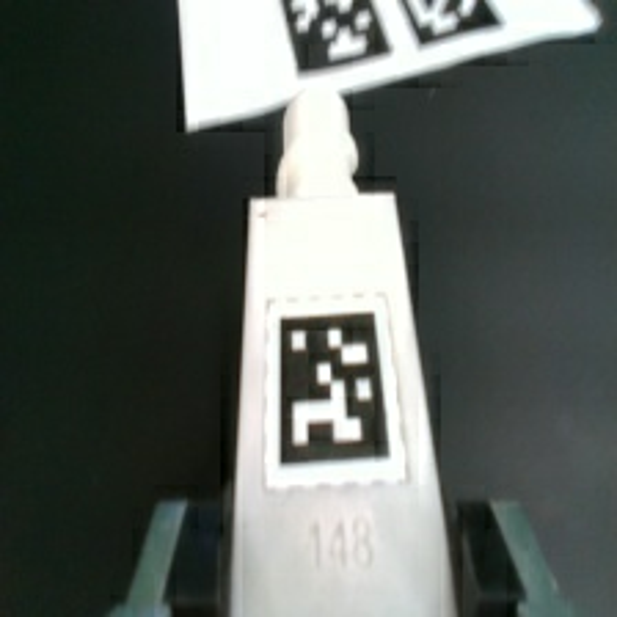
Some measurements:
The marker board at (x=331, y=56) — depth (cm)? In camera coordinates, the marker board at (x=331, y=56) has a depth of 22 cm.
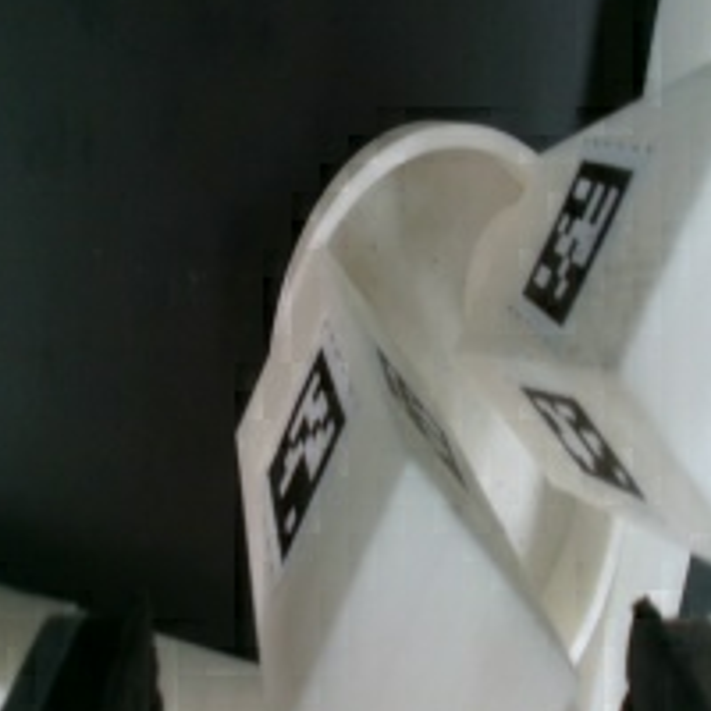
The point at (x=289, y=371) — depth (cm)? In camera coordinates, the point at (x=289, y=371) has a depth of 13 cm.
